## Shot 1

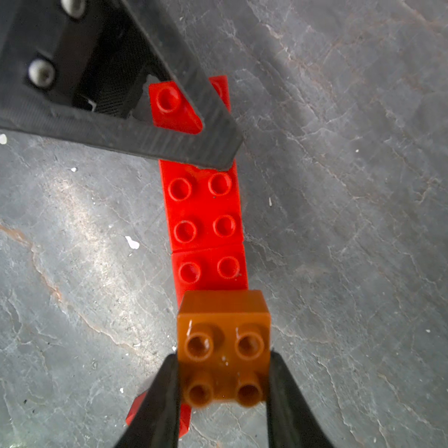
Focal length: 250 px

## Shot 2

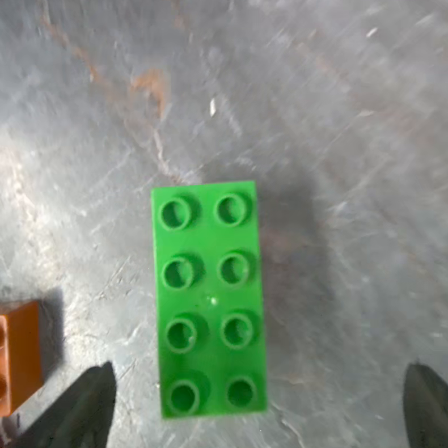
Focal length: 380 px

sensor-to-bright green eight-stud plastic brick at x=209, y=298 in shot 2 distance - 11.5 cm
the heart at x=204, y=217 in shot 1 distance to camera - 10.3 cm
